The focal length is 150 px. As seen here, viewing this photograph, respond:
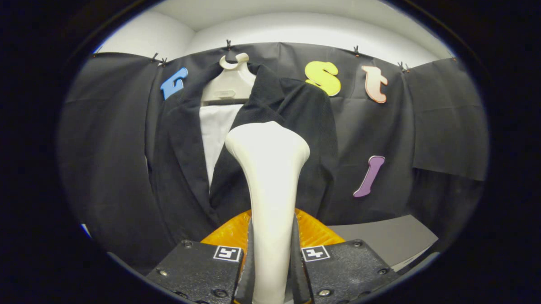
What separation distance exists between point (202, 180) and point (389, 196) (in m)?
1.019

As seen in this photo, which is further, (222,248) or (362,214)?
(362,214)

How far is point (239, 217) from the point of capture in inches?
4.57

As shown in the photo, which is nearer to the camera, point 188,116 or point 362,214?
point 188,116

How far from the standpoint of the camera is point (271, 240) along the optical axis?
0.092 meters

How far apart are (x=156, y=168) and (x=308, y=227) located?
33.4 cm

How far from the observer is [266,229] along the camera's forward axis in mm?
99

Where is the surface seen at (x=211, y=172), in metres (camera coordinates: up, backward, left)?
(-0.044, -0.253, 0.109)

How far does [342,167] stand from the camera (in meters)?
0.686

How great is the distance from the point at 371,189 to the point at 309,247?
896mm

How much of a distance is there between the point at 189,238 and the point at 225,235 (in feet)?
0.885

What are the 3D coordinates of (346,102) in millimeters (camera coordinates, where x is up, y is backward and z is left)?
(301, -653, -397)

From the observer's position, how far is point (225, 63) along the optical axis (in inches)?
10.08

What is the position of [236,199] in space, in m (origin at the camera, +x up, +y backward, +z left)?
(-0.094, -0.233, 0.059)

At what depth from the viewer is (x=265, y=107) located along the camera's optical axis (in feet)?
0.754

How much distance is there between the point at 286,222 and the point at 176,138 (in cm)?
26.7

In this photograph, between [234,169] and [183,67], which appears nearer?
[234,169]

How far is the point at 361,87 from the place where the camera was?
619 millimetres

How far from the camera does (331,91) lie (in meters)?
0.652

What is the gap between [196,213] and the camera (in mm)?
239

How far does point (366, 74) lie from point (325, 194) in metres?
0.846

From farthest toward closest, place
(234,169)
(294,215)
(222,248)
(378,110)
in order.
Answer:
(378,110)
(234,169)
(294,215)
(222,248)

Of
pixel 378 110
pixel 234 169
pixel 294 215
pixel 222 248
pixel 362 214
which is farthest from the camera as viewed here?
pixel 362 214
